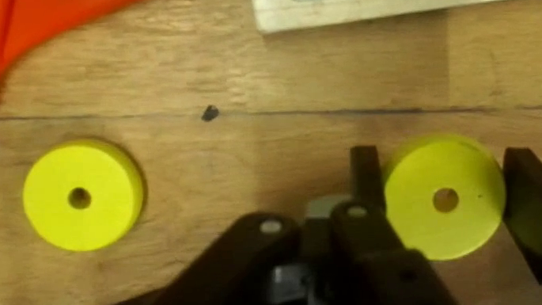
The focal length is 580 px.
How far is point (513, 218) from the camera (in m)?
0.161
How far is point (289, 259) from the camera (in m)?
0.116
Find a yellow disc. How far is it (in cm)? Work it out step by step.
Pixel: (85, 193)
Edge pixels: (42, 237), (125, 153)
Apparent size = sqrt((125 - 42)**2 + (237 - 153)**2) = 118 px
Actual size ~ 3.8 cm
Distance = focal length * actual size / apparent size = 580 * 3.8 / 118 = 18.7 cm
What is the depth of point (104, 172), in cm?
18.6
